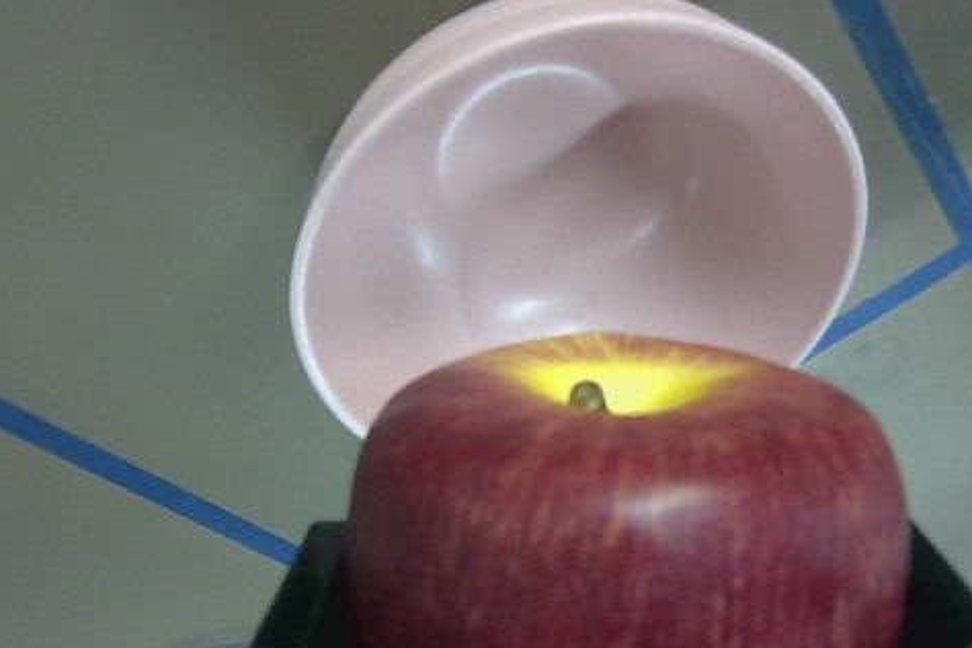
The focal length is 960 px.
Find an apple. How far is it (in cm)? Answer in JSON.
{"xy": [628, 550], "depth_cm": 10.6}
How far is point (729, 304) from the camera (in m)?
0.245
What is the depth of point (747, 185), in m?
0.229
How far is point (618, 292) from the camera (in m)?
0.270
